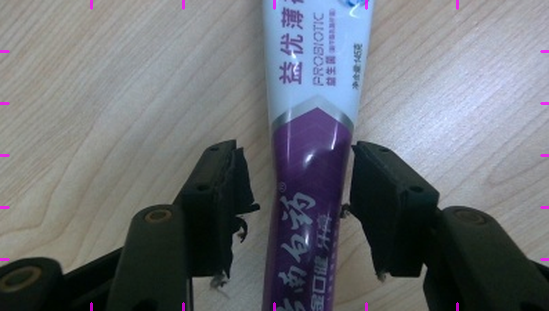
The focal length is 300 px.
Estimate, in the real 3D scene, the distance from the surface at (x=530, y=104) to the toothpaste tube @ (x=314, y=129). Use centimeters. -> 8.9 cm
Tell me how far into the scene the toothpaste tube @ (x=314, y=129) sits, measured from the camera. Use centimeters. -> 10.4 cm
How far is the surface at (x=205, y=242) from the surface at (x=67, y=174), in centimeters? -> 10.3 cm
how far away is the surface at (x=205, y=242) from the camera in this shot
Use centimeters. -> 7.6 cm
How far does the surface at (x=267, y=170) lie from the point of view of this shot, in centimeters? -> 13.1 cm
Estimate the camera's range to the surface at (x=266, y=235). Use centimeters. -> 13.5 cm
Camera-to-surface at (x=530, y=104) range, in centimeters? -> 11.9 cm
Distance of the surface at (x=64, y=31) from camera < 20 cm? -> yes
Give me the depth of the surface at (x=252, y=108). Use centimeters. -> 12.8 cm
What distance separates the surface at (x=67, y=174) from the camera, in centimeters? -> 13.9 cm
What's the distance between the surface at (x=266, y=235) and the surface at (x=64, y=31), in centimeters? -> 12.7 cm
